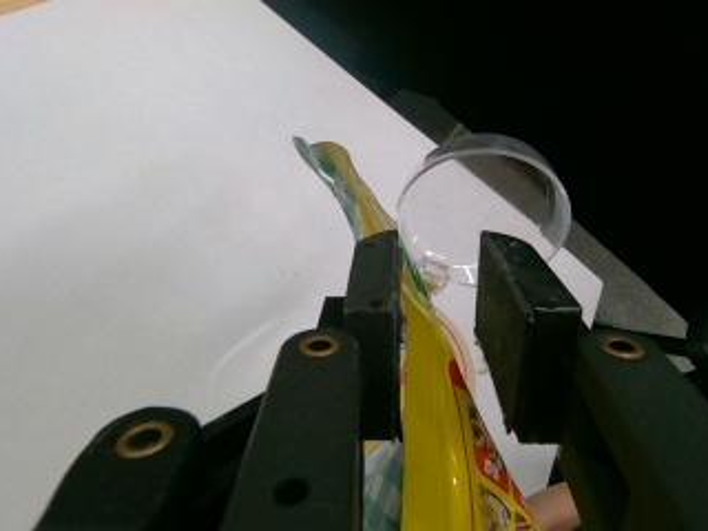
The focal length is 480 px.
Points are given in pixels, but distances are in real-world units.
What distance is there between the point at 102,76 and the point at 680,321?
5.340ft

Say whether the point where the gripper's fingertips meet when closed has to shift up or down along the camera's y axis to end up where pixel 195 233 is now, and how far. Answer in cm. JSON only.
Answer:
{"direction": "up", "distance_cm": 2.8}

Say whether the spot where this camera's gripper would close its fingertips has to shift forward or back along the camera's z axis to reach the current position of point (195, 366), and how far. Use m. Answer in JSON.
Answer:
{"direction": "forward", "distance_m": 0.174}

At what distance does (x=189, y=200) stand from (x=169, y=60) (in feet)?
0.430

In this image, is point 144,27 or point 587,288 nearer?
point 144,27

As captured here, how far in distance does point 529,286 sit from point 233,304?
254mm

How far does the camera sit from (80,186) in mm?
311

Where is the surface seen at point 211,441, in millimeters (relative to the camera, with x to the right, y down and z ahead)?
(-20, 25, 69)

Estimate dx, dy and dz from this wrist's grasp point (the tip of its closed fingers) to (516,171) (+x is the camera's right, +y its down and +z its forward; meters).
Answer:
(0.053, -0.048, 0.095)

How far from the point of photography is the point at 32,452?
0.239 metres

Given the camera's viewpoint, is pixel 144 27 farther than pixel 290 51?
No

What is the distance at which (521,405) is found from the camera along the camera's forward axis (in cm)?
8.0

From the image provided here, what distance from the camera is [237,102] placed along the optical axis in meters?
0.393

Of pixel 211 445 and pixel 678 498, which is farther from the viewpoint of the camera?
pixel 211 445

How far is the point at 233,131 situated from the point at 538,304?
34.2 cm

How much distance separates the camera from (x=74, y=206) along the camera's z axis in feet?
0.995

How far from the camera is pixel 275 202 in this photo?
361 millimetres

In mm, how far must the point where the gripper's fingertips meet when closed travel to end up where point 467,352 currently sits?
263

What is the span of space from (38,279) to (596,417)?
0.297m

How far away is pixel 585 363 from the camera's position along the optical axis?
0.224 ft

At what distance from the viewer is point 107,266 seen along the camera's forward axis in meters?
0.294

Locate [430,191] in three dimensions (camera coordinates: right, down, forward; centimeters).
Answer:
(3.6, -3.4, 22.0)

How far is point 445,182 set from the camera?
0.218 meters

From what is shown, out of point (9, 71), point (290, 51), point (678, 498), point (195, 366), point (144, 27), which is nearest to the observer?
point (678, 498)

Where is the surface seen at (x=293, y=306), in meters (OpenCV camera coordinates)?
(-0.040, 0.028, 0.327)

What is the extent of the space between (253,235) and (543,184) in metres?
0.205

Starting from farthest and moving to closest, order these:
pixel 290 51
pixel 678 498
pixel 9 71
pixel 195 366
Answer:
pixel 290 51, pixel 9 71, pixel 195 366, pixel 678 498
